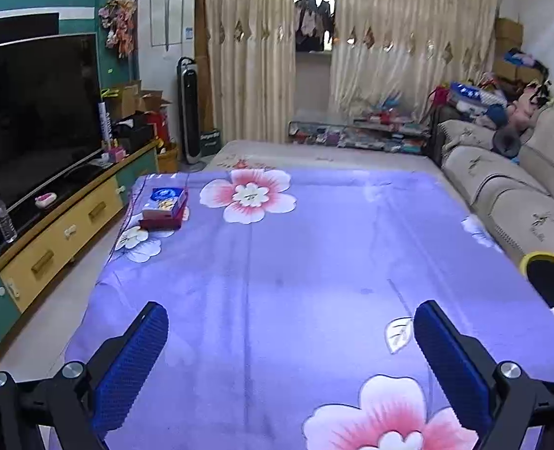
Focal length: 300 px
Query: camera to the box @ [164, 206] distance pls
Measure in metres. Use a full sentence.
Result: From the lens, the box @ [164, 206] is about 0.43 m away.
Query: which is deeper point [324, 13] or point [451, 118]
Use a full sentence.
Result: Comparing how far point [324, 13] and point [451, 118] are from the camera, the farther is point [324, 13].
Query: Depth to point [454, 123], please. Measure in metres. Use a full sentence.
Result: The distance from the camera to point [454, 123] is 1.94 m.
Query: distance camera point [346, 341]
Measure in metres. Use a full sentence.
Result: Measured from the camera, point [346, 341] is 0.27 m away.
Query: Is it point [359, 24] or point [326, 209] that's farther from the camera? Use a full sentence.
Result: Between point [326, 209] and point [359, 24], the one that lies farther from the camera is point [359, 24].
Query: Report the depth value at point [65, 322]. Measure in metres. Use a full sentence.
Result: The estimated depth of point [65, 322] from the camera is 1.08 m.
